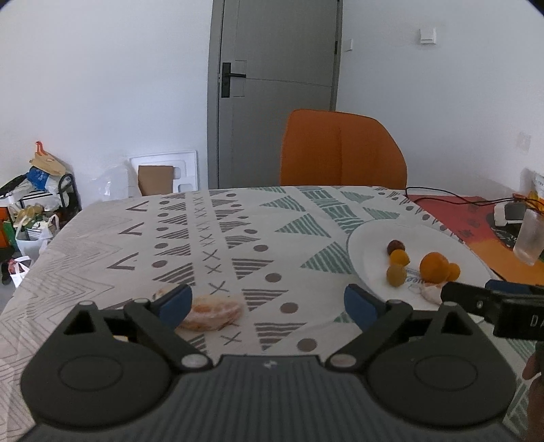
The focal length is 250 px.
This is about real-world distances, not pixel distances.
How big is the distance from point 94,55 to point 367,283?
1831 millimetres

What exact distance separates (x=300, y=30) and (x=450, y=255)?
166.6cm

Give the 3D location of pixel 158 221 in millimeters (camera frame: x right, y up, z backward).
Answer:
(-173, 9, -367)

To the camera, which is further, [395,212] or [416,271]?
[395,212]

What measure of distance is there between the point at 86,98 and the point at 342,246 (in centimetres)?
172.9

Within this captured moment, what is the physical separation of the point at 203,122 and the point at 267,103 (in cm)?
42.9

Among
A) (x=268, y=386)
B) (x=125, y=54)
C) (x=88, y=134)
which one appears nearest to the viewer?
(x=268, y=386)

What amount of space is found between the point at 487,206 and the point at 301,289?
0.723m

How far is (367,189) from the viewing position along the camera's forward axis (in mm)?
547

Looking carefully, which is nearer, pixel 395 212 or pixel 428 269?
pixel 428 269

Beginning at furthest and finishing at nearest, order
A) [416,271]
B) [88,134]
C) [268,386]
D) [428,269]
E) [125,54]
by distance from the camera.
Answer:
1. [88,134]
2. [125,54]
3. [416,271]
4. [428,269]
5. [268,386]

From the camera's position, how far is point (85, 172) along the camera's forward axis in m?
1.361

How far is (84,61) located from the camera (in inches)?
39.69

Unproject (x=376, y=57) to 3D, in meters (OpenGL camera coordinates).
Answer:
(0.592, 0.949, -1.085)

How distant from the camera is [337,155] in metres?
0.784

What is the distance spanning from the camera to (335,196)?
1.611ft

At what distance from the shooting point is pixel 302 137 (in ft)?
2.310

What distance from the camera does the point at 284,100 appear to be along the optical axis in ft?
4.972

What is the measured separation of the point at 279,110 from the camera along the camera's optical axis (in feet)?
5.048

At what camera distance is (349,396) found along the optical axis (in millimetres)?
46

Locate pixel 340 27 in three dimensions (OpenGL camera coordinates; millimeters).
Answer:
(492, 1393, -1298)

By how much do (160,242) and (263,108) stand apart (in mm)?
1431

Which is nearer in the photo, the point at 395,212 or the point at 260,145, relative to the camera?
the point at 395,212
